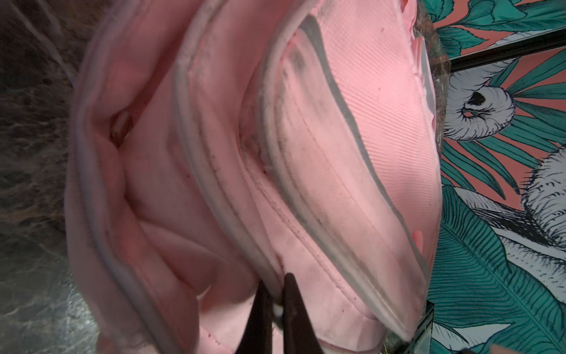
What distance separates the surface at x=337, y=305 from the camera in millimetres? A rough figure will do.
119 mm.
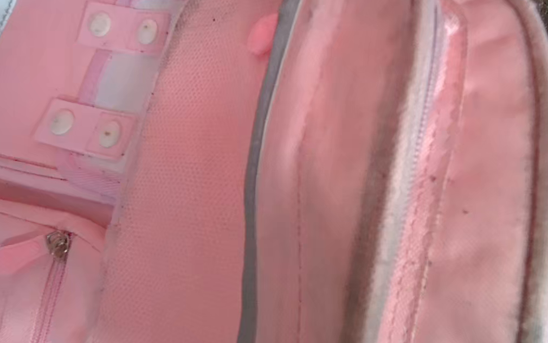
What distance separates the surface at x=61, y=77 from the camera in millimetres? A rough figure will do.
261 mm.
